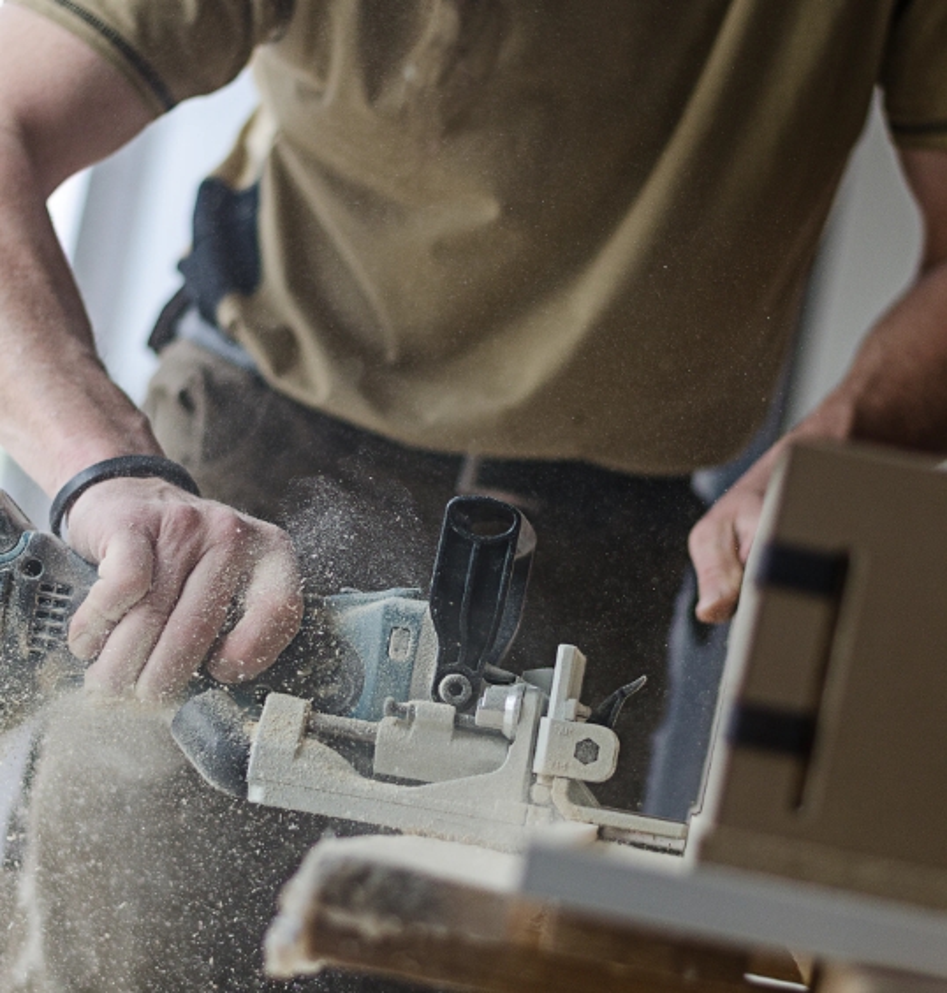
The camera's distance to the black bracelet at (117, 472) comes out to 75.5 centimeters.
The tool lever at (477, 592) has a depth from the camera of 74.5 centimeters.
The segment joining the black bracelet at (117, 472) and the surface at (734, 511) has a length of 29.4 centimeters.
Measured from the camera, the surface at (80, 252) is 77.2 centimeters away.
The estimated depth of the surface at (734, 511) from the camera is 76.1 centimeters.
